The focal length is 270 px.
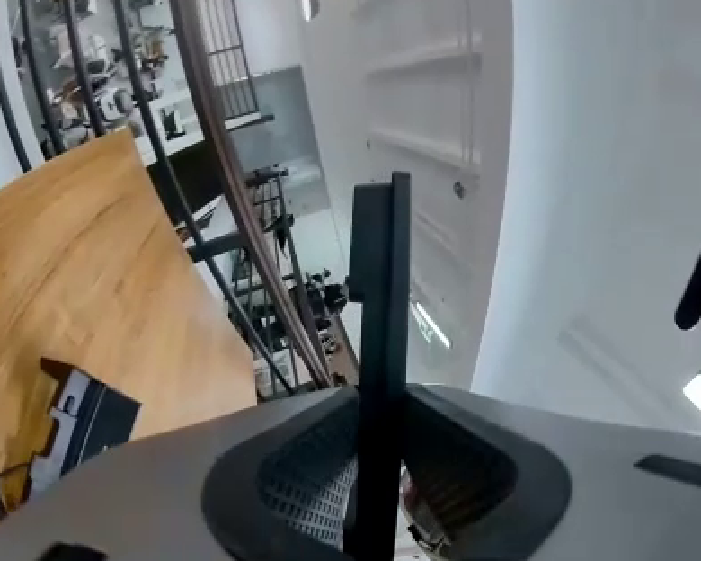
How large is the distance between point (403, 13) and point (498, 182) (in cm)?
406.3

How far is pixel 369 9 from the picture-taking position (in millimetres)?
3598

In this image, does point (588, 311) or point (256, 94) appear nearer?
point (588, 311)

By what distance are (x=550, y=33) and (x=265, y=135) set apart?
6.010 m

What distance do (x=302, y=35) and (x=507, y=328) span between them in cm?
634.4

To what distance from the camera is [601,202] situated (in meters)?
1.481

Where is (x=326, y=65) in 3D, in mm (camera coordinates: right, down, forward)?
(-623, -4507, 4739)

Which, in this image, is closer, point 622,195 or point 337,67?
point 622,195

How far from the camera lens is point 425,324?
4.769 metres

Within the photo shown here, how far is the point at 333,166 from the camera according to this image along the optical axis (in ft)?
20.539

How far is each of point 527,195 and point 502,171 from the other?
261 millimetres

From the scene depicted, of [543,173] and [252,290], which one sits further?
[252,290]

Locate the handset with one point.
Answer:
(87, 419)

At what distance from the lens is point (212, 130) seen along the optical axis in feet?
2.474

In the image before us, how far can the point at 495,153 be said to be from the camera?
107.6cm

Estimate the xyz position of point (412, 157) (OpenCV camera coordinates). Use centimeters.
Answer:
(102.9, -209.4, 422.2)

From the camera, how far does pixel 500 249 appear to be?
4.409ft

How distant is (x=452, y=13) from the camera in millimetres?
2243
